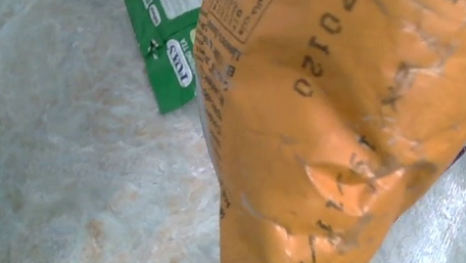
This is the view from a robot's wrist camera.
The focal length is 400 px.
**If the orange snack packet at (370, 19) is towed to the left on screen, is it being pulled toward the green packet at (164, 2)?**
yes

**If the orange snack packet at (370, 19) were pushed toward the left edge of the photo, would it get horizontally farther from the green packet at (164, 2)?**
no

